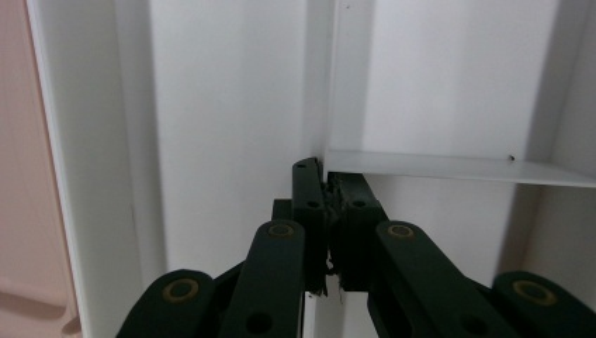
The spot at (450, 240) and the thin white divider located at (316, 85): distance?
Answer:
Approximately 10.9 centimeters
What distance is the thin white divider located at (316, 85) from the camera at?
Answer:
Approximately 13.8 centimeters
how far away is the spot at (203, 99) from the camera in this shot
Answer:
Approximately 14.9 centimeters
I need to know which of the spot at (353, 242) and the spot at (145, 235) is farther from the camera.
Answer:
The spot at (145, 235)
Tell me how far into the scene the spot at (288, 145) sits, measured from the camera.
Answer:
Approximately 15.1 centimeters
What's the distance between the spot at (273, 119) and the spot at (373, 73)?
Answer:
Approximately 5.1 centimeters
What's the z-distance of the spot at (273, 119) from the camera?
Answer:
Approximately 14.8 centimeters
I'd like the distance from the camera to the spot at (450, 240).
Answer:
Approximately 16.4 centimeters
